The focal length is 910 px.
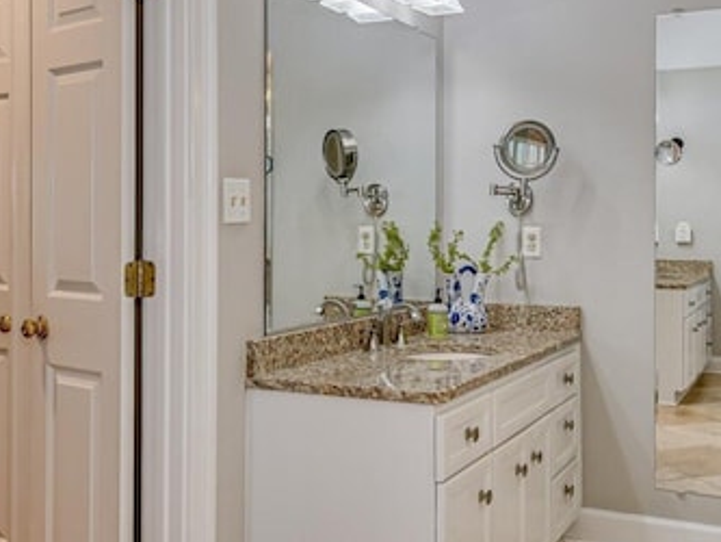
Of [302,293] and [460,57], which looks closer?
[302,293]

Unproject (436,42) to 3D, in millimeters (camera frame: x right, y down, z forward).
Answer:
(304, -918, 3571)

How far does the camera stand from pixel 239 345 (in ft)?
7.93

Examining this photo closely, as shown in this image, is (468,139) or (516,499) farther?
(468,139)

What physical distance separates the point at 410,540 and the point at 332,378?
45cm

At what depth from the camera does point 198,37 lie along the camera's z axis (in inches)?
87.0

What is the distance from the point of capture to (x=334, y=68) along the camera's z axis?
9.41 feet

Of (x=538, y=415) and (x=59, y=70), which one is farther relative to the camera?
(x=538, y=415)

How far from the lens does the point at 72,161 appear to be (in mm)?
2374

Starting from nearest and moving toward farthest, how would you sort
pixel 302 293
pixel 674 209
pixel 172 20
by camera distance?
pixel 172 20, pixel 302 293, pixel 674 209

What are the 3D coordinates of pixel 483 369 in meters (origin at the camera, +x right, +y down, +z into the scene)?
(0.34, 0.27, 2.49)

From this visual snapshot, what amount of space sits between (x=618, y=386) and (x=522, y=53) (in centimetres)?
133

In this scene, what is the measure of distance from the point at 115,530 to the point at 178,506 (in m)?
0.18

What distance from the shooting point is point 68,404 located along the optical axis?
2425mm

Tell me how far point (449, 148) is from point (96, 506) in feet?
6.48

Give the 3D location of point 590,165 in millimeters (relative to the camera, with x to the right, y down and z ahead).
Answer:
(874, -401, 3399)

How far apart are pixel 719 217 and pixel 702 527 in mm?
1118

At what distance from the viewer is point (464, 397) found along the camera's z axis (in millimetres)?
2330

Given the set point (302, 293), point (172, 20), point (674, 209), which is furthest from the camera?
point (674, 209)

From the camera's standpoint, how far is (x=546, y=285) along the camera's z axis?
3.50m

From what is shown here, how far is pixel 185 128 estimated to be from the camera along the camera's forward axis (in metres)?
2.20

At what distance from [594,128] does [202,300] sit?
1.81m

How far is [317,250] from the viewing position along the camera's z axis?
9.14ft
